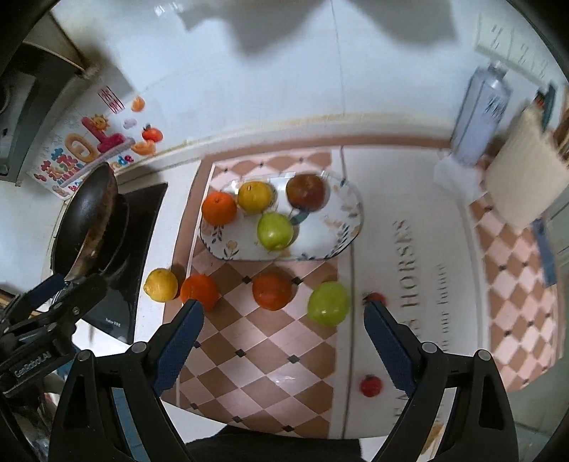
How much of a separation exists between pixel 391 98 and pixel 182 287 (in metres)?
0.513

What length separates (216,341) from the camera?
32.3cm

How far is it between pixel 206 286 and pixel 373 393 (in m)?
0.292

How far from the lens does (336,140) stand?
423mm

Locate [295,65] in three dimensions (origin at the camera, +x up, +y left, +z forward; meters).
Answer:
(0.303, -0.021, 0.286)

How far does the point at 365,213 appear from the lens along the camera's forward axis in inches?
13.74

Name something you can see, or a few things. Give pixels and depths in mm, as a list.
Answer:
- yellow citrus [254, 196]: 344 mm
- oval floral plate [330, 234]: 340 mm
- lemon [161, 285]: 330 mm
- checkered mat [270, 348]: 302 mm
- dark red apple [305, 192]: 321 mm
- green apple [274, 231]: 313 mm

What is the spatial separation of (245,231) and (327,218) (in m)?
0.142

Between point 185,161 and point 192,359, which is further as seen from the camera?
point 185,161

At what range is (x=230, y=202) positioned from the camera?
362 millimetres

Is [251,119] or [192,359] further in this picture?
[251,119]

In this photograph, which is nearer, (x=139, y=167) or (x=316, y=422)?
(x=316, y=422)

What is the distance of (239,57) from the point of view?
27.0 cm

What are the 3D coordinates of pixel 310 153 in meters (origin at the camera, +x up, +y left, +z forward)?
(0.181, -0.056, 0.425)

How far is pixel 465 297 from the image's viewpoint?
254mm

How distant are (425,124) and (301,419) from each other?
0.598 m

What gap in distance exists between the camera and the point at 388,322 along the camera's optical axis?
0.279ft

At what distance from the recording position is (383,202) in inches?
13.76
